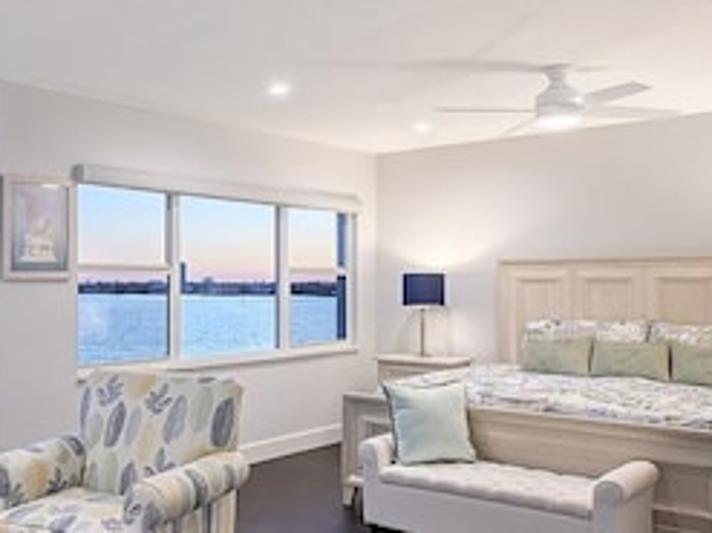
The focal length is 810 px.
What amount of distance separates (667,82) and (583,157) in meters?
1.54

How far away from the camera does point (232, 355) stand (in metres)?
5.86

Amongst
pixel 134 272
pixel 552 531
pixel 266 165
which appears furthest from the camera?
pixel 266 165

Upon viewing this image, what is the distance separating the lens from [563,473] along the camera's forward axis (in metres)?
4.43

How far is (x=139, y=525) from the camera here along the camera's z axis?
8.83ft

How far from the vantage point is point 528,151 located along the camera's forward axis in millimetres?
6937

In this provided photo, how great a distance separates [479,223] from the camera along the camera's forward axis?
7.13 m

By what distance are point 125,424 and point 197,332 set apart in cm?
244

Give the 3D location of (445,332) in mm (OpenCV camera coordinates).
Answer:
(671, 562, 7235)

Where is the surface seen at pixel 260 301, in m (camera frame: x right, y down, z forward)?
(-0.77, 0.27, 6.34)

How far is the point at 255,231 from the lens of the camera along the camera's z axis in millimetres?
6310

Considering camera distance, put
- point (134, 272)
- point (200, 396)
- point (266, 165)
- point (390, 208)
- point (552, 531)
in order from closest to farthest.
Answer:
point (200, 396)
point (552, 531)
point (134, 272)
point (266, 165)
point (390, 208)

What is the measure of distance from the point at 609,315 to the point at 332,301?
210 centimetres

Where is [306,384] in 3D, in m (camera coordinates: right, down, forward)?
(-0.43, 0.95, 6.60)

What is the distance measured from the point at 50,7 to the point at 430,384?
111 inches

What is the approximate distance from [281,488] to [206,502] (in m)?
2.44

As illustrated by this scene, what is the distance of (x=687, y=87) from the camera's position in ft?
17.7

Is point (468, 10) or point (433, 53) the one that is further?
point (433, 53)

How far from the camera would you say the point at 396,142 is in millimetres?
7011

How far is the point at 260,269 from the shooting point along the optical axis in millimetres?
6355

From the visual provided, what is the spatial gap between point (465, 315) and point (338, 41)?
3666mm

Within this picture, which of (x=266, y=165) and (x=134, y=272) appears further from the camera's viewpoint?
(x=266, y=165)

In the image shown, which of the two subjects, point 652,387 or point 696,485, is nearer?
point 696,485
